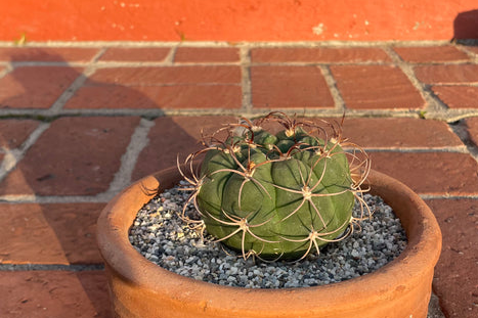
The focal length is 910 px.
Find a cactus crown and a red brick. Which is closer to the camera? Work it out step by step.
Cactus crown: at (277, 186), depth ~ 54.4 cm
Red brick: at (156, 96), depth ~ 102.0 cm
Depths: 54.4 < 102.0
Closer to the camera: cactus crown
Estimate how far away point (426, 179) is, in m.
0.823
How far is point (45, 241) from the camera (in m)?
0.733
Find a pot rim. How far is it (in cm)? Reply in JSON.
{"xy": [269, 299], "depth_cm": 49.9}
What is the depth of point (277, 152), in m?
0.564
